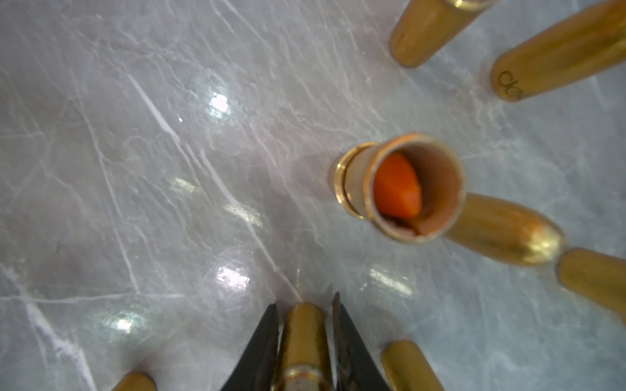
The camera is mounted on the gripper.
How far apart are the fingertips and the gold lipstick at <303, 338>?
19 mm.

